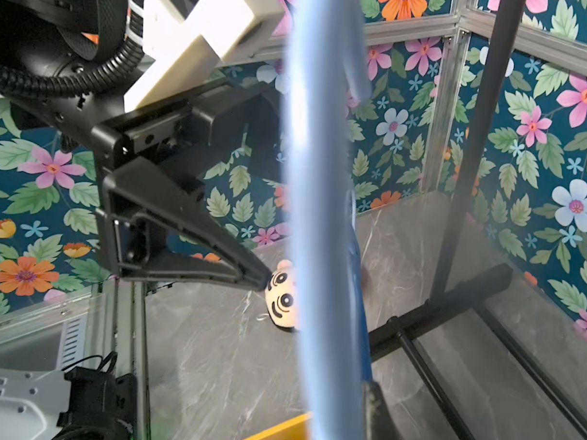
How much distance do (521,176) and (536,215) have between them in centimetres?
7.8

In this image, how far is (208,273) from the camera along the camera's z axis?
0.171 m

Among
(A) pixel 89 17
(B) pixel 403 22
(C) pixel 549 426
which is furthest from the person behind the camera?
(B) pixel 403 22

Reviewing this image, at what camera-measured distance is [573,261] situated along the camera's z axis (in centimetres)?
51.2

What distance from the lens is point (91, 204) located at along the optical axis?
642mm

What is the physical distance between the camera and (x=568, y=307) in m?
0.543

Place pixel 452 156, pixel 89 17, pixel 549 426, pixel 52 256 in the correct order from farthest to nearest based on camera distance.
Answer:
pixel 452 156 > pixel 52 256 > pixel 549 426 > pixel 89 17

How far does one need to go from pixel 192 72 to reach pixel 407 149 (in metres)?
0.695

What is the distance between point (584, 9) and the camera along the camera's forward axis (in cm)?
40.3

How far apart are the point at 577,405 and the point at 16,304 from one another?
0.998 metres

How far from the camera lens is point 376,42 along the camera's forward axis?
58.5 cm

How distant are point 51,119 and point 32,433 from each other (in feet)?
1.074

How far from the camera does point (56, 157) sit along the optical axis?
0.582 meters

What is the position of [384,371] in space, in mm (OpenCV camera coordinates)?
(153, 231, 518)

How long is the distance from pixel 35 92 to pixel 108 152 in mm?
58

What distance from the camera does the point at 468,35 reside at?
0.604 metres

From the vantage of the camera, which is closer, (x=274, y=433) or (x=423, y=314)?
(x=274, y=433)

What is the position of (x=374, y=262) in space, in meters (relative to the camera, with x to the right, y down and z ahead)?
(0.180, 0.084, 0.683)

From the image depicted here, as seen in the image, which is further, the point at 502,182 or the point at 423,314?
the point at 502,182

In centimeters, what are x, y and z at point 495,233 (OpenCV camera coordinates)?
(45.9, 2.9, 67.1)

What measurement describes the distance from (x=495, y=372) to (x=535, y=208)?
0.976ft

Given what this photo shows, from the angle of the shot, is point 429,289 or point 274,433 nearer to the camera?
point 274,433

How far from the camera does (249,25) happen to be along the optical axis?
14.5 centimetres
